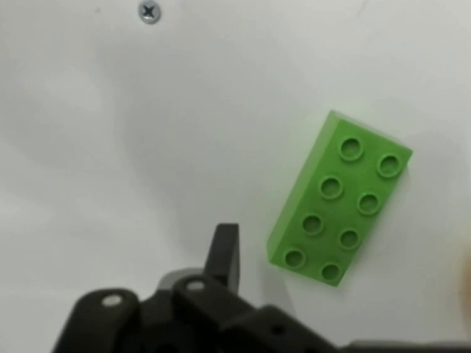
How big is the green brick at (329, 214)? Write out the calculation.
Real span ≈ 6.5 cm
Endpoints: (300, 275), (372, 130)
Span in the image = √((372 - 300)² + (275 - 130)²) = 162 px
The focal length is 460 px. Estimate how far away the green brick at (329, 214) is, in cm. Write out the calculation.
Depth = focal length · real span / span in the image = 460 · 6.5 / 162 = 18.5 cm
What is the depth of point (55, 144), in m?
0.183
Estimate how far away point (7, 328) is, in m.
0.215
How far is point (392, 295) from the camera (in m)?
0.219
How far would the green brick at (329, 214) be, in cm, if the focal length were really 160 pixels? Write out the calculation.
Depth = focal length · real span / span in the image = 160 · 6.5 / 162 = 6.4 cm
